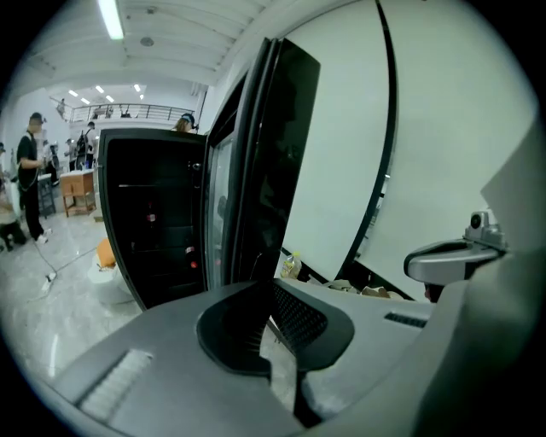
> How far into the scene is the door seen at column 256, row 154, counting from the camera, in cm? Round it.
About 9cm
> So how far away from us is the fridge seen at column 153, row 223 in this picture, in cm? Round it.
About 51cm
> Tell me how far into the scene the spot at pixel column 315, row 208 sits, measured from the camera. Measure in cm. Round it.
About 66cm
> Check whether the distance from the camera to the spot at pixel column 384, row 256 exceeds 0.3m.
Yes
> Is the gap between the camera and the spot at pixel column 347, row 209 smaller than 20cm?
No
